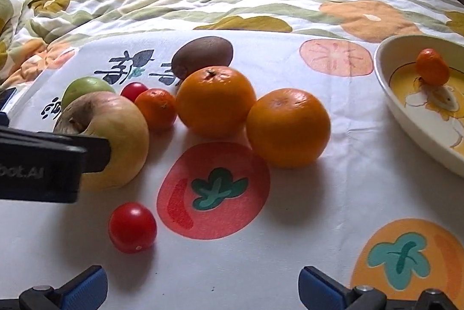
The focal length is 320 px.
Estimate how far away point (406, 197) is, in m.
0.189
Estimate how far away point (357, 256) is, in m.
0.174
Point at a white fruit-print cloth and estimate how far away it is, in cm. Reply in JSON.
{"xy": [239, 273], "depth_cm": 18.3}
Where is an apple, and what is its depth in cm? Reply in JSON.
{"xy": [128, 136], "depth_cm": 19.9}
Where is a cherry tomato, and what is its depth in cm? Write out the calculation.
Position in the image: (132, 227)
Opposite edges: (125, 203), (139, 252)
Size in pixels = √((139 - 125)² + (252 - 203)²) = 51 px
Physical size ≈ 3.2 cm
Depth = focal length · physical size / size in pixels = 320 · 3.2 / 51 = 20.1 cm
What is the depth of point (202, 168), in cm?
23.3
